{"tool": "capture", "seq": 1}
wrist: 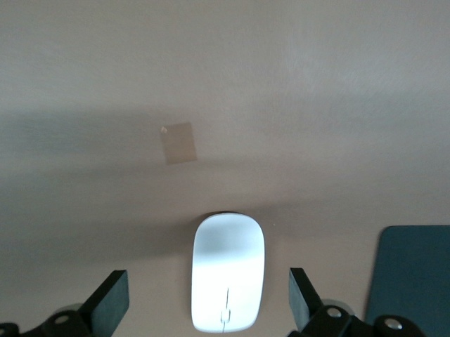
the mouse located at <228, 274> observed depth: 222 mm.
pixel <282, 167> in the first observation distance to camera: 223 mm.
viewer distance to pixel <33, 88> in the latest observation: 188 mm.
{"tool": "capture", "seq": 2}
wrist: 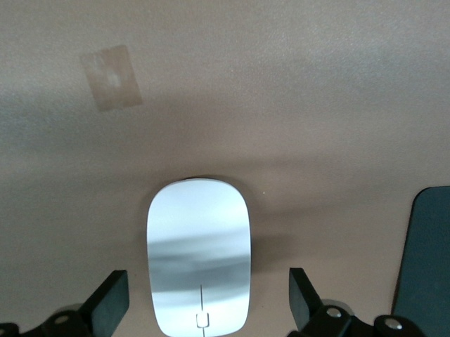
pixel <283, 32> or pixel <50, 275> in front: Pixel <283, 32>.
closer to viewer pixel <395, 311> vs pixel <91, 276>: Pixel <91, 276>.
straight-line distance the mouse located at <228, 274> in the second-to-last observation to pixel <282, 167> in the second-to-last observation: 98 mm.
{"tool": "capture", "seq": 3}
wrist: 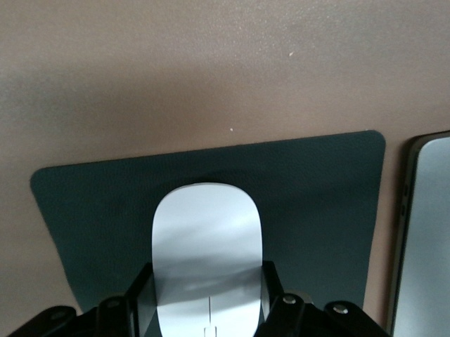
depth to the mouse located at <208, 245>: 145 mm.
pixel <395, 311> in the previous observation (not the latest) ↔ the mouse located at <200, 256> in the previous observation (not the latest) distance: 162 mm.
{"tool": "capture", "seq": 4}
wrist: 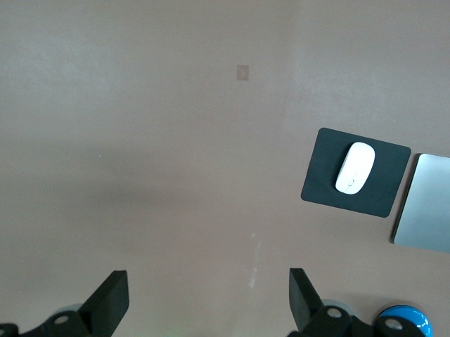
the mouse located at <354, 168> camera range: 559 mm.
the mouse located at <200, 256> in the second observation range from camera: 157 mm.
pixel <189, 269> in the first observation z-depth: 234 mm.
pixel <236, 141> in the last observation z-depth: 574 mm.
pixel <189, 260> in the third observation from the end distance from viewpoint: 156 mm.
